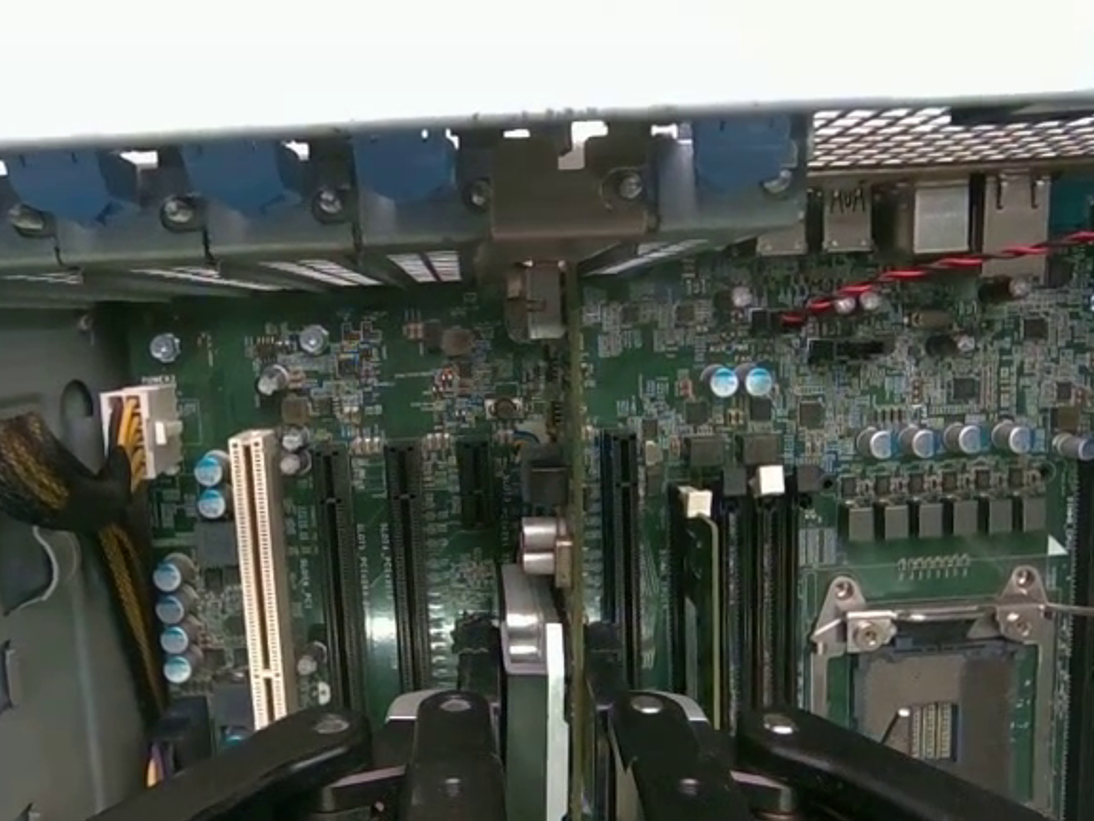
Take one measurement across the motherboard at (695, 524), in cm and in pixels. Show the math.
Actual size ≈ 27.4 cm
Endpoints: (153, 515), (1078, 531)
Apparent size = √((1078 - 153)² + (531 - 515)²) = 925 px
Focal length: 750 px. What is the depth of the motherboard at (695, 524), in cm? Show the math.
Depth = focal length × actual size / apparent size = 750 × 27.4 / 925 = 22.2 cm
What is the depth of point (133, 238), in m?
0.100
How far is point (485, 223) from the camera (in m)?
0.103
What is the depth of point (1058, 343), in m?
0.217
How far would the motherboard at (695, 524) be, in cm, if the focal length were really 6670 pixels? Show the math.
Depth = focal length × actual size / apparent size = 6670 × 27.4 / 925 = 197.6 cm
